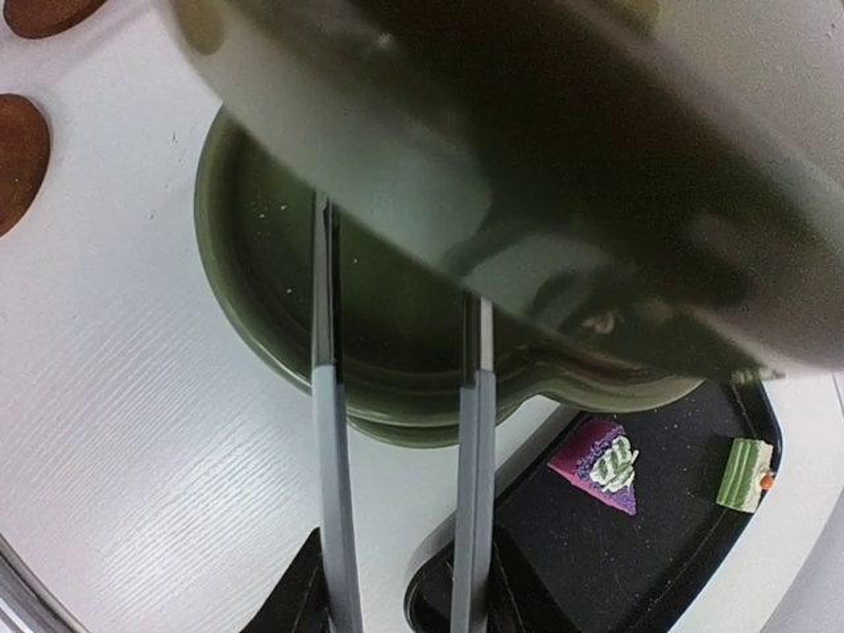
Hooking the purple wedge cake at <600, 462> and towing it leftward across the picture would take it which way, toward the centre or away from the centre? toward the centre
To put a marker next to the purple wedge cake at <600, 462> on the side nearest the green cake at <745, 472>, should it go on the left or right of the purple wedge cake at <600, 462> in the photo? right
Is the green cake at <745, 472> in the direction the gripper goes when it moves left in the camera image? no
